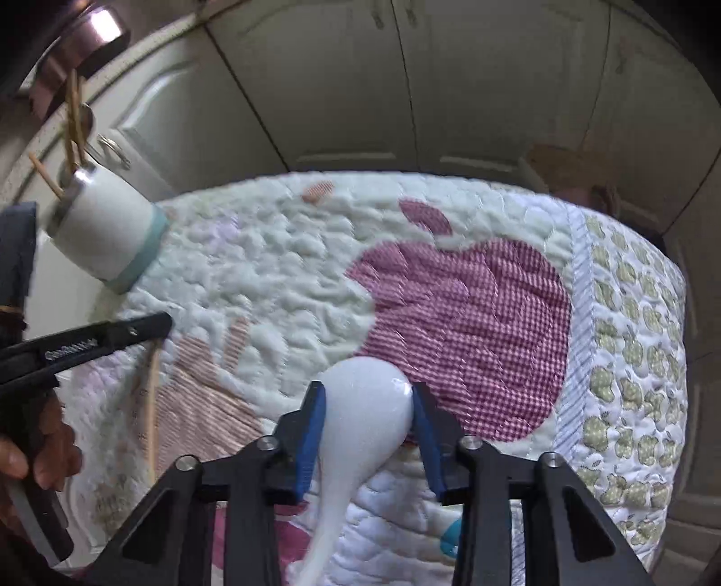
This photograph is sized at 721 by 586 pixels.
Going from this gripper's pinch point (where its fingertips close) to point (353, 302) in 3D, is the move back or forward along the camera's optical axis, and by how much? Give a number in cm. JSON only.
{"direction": "forward", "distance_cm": 2.0}

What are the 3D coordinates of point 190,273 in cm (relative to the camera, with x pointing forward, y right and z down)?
(18.9, -13.7, -3.7)

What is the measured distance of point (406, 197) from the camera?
15.9cm

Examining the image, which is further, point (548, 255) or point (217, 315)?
point (217, 315)

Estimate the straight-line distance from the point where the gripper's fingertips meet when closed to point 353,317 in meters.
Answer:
0.043

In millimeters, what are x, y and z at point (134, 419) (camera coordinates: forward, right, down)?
(158, -186, 81)

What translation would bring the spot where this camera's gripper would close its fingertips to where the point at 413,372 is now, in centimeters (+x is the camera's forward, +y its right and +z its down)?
(0.0, 2.3, -1.2)

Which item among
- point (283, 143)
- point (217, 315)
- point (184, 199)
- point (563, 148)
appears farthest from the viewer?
point (283, 143)

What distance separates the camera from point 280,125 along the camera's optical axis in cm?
67.0

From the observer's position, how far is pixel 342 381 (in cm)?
12.1

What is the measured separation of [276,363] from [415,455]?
8.8 cm

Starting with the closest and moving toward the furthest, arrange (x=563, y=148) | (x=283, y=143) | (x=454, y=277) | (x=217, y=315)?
(x=454, y=277) → (x=217, y=315) → (x=563, y=148) → (x=283, y=143)

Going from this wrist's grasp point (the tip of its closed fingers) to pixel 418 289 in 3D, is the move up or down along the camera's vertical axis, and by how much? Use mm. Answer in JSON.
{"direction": "up", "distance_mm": 53}

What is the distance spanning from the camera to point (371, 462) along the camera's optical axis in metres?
0.112

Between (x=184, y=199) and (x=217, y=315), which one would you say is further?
(x=184, y=199)

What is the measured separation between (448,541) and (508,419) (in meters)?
0.066

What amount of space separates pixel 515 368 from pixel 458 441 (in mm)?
64

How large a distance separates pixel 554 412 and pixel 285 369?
14.2 cm

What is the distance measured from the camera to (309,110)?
0.609 metres

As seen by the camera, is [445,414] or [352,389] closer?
[445,414]

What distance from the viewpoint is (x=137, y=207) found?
7.42 inches

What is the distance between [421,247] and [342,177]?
0.283 ft

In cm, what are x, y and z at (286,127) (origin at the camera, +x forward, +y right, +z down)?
(68.1, -23.3, -59.0)

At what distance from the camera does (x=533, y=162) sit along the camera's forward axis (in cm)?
48.8

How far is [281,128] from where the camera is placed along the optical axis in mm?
685

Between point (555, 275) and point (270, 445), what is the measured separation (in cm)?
15.8

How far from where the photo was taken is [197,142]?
0.483 m
